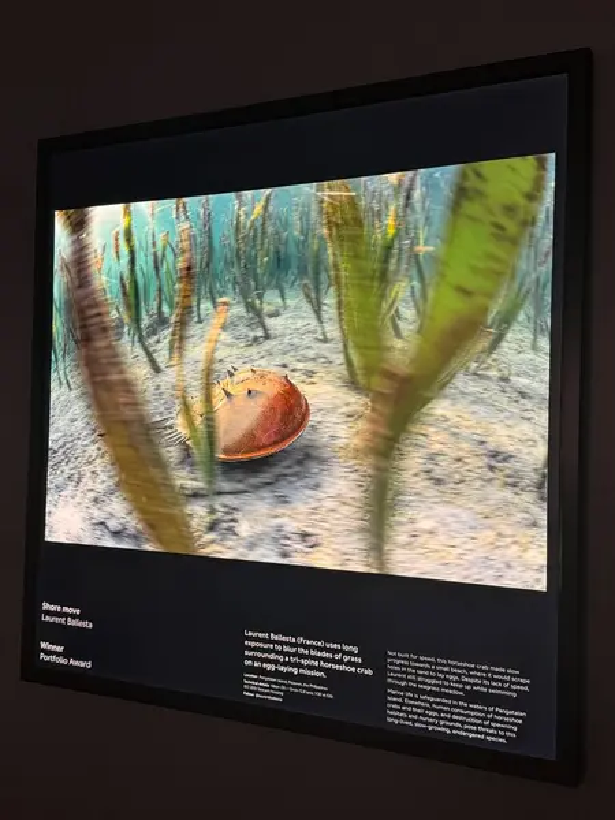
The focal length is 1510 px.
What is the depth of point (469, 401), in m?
1.679
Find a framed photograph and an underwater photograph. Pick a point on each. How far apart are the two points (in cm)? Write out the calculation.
Framed photograph: at (323, 416), depth: about 176.3 cm
Underwater photograph: at (312, 376), depth: about 177.4 cm
Gap across the image: about 4.8 cm
Depth gap = 177.4 - 176.3 = 1.1 cm
Total distance = sqrt(gap across the image^2 + depth gap^2) = sqrt(4.8^2 + 1.1^2) = 4.9 cm
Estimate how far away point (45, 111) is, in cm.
202.7
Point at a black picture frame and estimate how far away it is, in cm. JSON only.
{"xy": [562, 448], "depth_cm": 162.7}
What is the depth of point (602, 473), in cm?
162.8
